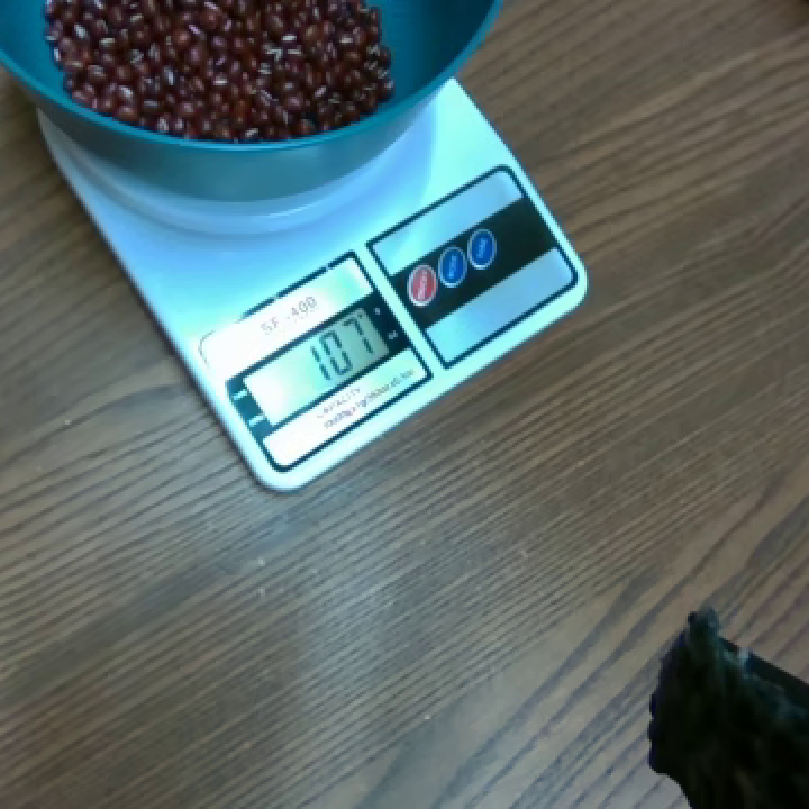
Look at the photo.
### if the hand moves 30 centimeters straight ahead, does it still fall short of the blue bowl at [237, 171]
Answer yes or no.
No

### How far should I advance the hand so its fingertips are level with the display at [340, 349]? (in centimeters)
17.7 centimeters along the approach axis.

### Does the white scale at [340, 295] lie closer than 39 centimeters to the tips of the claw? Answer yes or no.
Yes

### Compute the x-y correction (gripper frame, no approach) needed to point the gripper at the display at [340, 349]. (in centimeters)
The in-plane displacement from the gripper axis to the display at [340, 349] amounts to 0.5 centimeters to the right and 2.6 centimeters down.

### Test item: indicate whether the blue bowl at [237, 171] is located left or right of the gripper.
Left, as far as I can tell.

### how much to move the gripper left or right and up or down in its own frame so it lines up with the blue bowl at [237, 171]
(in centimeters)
It's 2.5 centimeters to the left and 4.1 centimeters up.

